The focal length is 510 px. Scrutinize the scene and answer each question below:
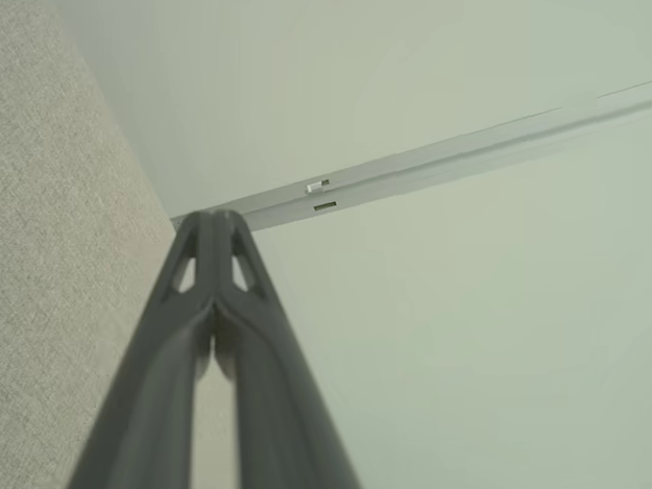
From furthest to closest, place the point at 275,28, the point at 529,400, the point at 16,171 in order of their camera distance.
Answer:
the point at 529,400 → the point at 275,28 → the point at 16,171

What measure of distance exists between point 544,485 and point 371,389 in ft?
1.758

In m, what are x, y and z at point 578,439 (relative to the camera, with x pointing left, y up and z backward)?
(-0.514, -0.405, -1.245)

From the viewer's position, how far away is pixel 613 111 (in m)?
0.773

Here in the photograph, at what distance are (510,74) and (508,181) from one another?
174 mm

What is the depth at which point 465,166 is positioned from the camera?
80.9 centimetres

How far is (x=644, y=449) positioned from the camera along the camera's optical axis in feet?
4.218

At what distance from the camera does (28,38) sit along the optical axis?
27.8 centimetres

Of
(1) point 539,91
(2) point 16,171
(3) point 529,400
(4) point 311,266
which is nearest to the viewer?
(2) point 16,171

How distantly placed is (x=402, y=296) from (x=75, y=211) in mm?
731

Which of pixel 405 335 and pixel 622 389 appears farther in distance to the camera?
pixel 622 389

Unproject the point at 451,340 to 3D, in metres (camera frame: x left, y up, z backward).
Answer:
(-0.219, -0.171, -1.028)

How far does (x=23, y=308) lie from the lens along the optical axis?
219mm

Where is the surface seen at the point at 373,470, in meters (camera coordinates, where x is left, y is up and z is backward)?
(-0.100, -0.506, -1.245)

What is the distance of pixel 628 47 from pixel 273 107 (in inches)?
17.70

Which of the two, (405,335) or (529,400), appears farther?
(529,400)

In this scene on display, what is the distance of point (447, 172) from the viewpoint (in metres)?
0.812

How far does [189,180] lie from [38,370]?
56.5 cm

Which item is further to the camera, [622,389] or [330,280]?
[622,389]

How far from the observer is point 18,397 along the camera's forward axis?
0.670ft

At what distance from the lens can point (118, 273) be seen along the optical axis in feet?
1.050

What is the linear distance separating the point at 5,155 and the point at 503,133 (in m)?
0.690

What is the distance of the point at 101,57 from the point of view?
62.7 cm
